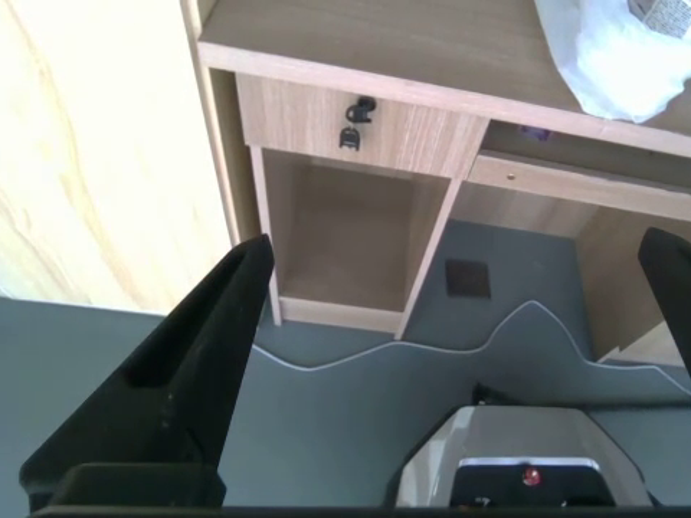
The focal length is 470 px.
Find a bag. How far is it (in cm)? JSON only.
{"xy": [626, 65], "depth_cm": 48.0}
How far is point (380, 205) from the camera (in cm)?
115.1
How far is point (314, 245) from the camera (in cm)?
105.2
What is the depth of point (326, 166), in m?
1.18
